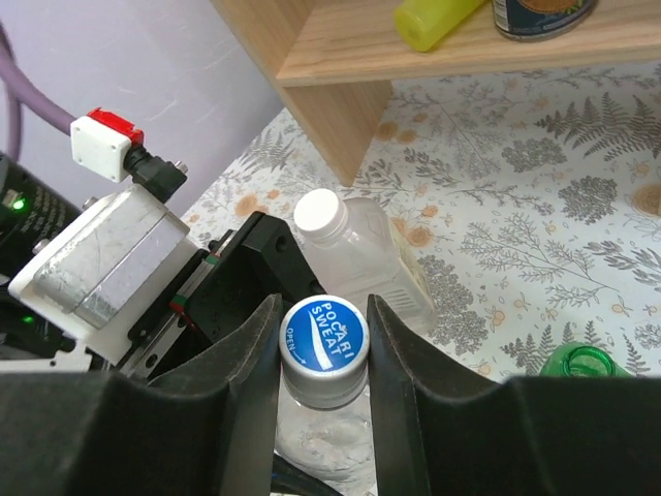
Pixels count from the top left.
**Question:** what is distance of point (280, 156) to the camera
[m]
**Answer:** 0.724

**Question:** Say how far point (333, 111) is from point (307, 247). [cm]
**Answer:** 27.7

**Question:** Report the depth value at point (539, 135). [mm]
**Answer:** 515

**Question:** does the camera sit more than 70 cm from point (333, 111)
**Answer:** No.

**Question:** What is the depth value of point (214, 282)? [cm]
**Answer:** 17.9

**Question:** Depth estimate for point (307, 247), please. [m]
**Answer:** 0.335

